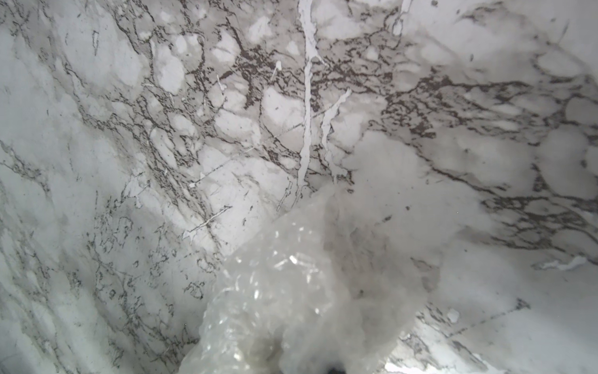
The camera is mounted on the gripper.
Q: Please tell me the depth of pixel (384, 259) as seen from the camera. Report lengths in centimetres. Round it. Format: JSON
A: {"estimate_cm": 12}
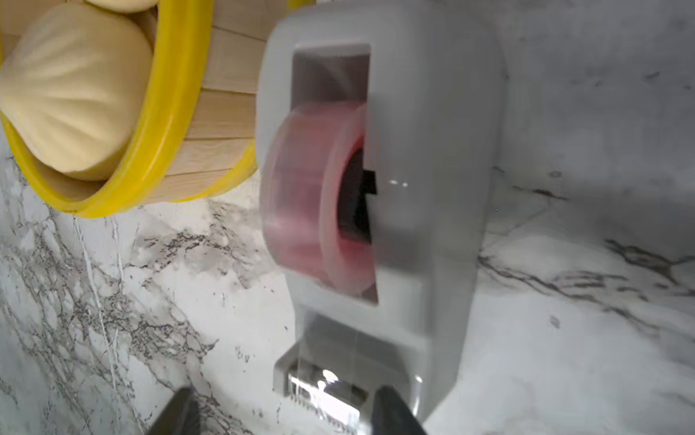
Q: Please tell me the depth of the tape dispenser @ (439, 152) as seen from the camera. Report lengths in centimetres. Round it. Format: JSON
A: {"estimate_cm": 10}
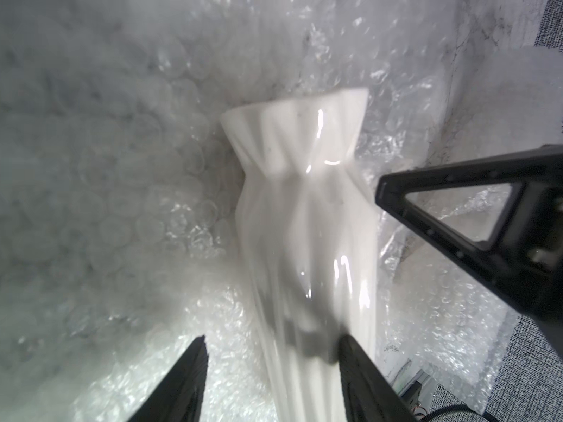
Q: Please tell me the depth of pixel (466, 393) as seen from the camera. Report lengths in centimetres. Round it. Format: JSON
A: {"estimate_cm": 22}
